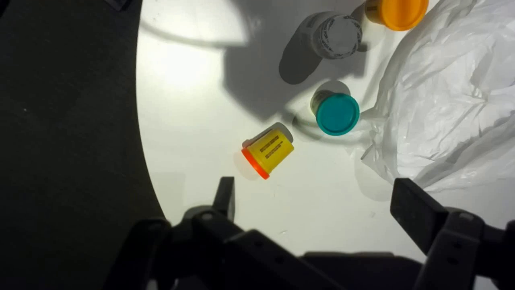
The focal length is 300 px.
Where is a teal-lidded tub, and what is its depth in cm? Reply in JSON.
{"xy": [336, 112], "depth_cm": 34.7}
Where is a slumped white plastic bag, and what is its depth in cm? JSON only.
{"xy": [454, 100], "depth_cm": 39.7}
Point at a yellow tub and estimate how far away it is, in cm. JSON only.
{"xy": [270, 150], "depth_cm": 36.2}
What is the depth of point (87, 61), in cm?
103.8
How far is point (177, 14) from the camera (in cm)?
33.5
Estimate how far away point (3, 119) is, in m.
1.078
